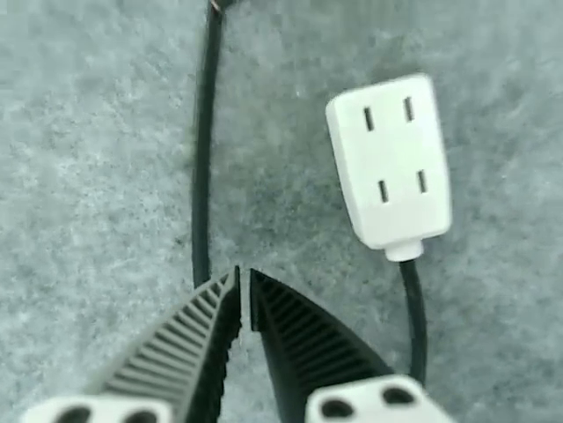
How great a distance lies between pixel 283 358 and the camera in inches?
3.44

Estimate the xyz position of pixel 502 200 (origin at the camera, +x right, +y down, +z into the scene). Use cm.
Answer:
(7.9, -0.4, 14.1)

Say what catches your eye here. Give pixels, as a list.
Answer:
- loose cable [205, 150]

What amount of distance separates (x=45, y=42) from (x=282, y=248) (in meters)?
0.106

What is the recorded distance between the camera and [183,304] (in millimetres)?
104

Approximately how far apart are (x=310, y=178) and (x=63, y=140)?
86 millimetres

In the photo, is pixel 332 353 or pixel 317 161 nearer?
pixel 332 353

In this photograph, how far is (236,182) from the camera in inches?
5.47

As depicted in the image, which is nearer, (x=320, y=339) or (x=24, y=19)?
(x=320, y=339)

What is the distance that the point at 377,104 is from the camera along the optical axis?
0.381ft

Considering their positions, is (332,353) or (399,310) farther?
(399,310)

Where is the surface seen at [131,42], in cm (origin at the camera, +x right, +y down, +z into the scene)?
(-4.9, -5.6, 13.3)

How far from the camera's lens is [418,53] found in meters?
0.134

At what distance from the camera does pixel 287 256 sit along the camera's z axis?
0.142m

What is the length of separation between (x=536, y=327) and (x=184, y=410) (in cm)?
13.5

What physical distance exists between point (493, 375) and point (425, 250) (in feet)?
0.181

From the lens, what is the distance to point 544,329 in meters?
0.147

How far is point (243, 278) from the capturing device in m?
0.143
